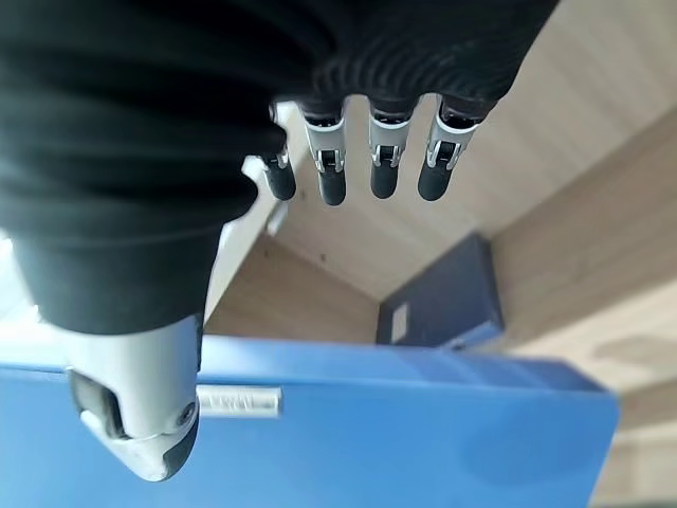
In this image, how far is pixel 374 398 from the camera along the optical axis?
13.3cm

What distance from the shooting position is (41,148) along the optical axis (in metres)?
0.04

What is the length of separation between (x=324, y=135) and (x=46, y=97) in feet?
0.37

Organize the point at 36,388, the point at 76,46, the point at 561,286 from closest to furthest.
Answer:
the point at 76,46, the point at 36,388, the point at 561,286

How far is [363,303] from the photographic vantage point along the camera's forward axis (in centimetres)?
79.2

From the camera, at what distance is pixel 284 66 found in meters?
0.05

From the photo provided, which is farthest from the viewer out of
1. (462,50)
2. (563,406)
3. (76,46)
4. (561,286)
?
(561,286)

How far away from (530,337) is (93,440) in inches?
19.52

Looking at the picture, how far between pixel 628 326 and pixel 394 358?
0.37 meters

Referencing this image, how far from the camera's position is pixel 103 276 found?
5.6 centimetres

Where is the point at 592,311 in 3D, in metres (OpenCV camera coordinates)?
(0.324, 0.052, 0.400)

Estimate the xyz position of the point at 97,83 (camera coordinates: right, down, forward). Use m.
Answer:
(-0.027, -0.022, 0.040)

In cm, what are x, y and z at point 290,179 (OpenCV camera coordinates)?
(-1.7, -4.5, 16.5)

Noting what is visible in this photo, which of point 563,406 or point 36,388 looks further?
point 563,406

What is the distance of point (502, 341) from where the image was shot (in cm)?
48.6

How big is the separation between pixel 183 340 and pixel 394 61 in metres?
0.07

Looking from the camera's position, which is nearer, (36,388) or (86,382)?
(86,382)

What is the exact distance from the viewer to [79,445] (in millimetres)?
128

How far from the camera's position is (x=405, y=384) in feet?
0.44

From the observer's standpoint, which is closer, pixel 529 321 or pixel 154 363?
pixel 154 363

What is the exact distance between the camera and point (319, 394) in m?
0.13

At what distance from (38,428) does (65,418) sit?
0.01 meters
